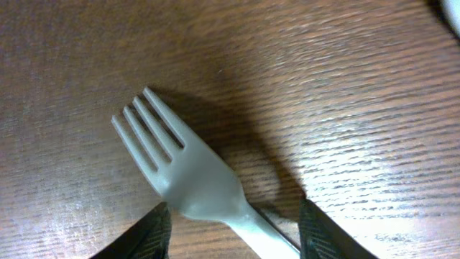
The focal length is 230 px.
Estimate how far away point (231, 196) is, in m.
0.088
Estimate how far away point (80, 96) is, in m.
0.081
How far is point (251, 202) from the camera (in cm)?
9.5
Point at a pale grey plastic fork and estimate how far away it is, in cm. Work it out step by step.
Pixel: (195, 183)
Edges: (180, 212), (227, 165)
Span in pixels = sqrt((227 - 180)^2 + (212 - 165)^2) = 66 px
Actual span ≈ 2.5 cm
Depth = focal length * actual span / span in pixels = 230 * 2.5 / 66 = 8.7 cm
